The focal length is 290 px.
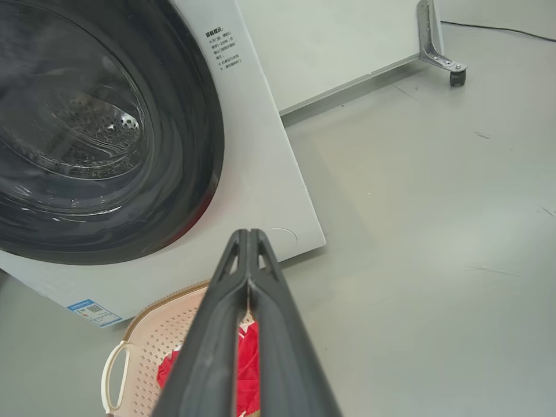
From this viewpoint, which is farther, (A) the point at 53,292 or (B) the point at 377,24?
(B) the point at 377,24

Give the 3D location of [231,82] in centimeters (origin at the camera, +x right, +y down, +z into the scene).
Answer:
(-6.4, -17.2, 40.3)

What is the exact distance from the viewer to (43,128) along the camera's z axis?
42.6 centimetres

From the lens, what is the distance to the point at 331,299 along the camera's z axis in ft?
1.84

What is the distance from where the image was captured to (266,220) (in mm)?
555

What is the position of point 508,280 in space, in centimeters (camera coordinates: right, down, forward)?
(37.7, 11.8, 47.4)

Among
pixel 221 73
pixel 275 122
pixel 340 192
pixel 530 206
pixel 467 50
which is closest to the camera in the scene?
pixel 221 73

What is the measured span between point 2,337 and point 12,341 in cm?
8.2

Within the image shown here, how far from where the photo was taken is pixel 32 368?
708 mm

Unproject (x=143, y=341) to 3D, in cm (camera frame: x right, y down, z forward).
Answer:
(-25.0, 24.8, 50.1)

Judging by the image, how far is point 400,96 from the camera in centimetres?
103.1

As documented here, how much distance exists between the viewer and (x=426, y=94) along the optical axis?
97.5 cm

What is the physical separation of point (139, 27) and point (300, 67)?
741 mm

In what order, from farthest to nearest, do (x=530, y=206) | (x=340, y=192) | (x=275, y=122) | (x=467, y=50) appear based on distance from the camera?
(x=467, y=50), (x=340, y=192), (x=530, y=206), (x=275, y=122)

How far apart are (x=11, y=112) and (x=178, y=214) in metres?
0.28

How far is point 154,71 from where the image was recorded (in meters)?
0.36

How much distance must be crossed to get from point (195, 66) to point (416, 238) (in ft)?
1.67

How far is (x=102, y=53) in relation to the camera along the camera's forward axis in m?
0.37

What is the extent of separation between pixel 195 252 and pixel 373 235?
0.39 m

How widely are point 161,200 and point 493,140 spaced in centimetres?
76.7

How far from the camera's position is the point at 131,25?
325 mm

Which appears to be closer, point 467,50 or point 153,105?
point 153,105

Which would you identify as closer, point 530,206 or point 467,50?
point 530,206
